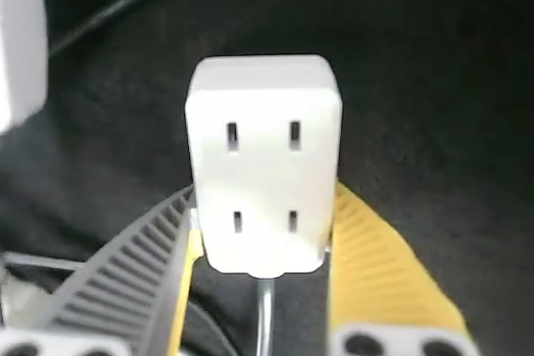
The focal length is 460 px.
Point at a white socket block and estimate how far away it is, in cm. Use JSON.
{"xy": [264, 114], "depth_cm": 8.9}
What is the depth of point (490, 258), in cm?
13.3
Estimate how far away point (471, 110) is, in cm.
11.3
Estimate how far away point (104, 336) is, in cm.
7.8
